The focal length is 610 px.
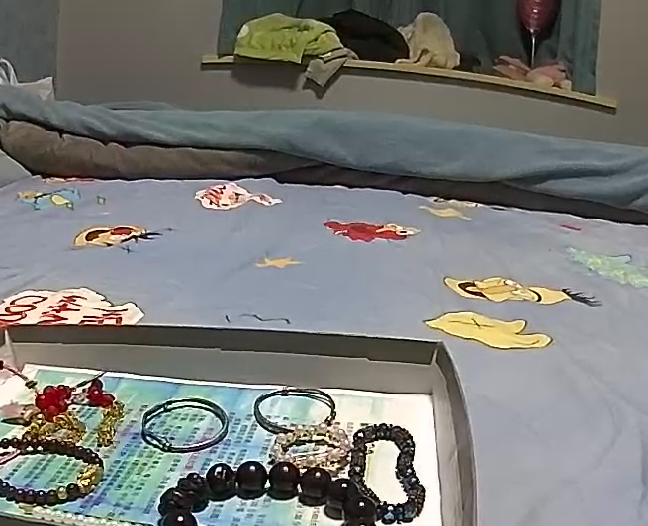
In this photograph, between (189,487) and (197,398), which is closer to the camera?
(189,487)

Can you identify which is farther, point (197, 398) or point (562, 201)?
point (562, 201)

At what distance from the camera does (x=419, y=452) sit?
11.32 inches

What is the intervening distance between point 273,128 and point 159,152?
0.24m

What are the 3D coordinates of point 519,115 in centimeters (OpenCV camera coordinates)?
(75.1, -60.5, 225.9)

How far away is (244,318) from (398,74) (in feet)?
6.56

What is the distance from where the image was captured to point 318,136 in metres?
1.23

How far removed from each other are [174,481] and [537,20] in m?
2.85

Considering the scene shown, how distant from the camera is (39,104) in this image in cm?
130.4

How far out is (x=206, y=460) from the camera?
0.921 ft

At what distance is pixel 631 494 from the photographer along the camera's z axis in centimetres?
25.2

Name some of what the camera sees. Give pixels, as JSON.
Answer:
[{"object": "large black bead bracelet", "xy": [279, 507]}]

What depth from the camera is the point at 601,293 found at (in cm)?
61.2

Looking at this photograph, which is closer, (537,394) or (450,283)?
(537,394)

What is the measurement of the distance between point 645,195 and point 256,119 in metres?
0.81

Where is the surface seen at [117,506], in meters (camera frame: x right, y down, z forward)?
(-0.092, 0.104, 0.241)

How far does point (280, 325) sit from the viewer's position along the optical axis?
0.46m

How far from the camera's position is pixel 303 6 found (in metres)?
2.70
